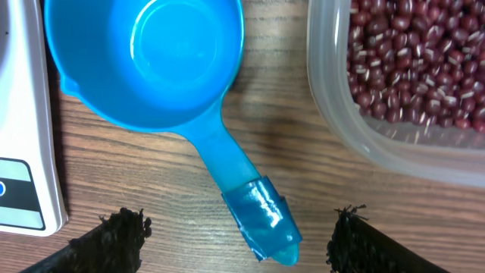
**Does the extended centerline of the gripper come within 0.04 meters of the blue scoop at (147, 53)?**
No.

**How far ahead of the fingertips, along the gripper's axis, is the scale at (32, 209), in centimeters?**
5.6 centimeters.

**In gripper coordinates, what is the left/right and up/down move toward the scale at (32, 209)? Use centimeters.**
14.0 centimeters to the left; 4.3 centimeters down.

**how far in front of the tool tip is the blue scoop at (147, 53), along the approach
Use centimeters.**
8.1 centimeters.

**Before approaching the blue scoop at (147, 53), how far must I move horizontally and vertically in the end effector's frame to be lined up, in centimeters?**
5.6 centimeters to the left; 5.5 centimeters up.

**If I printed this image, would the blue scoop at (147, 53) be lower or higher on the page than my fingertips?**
Higher.

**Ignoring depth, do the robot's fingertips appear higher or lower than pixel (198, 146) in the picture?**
Lower.

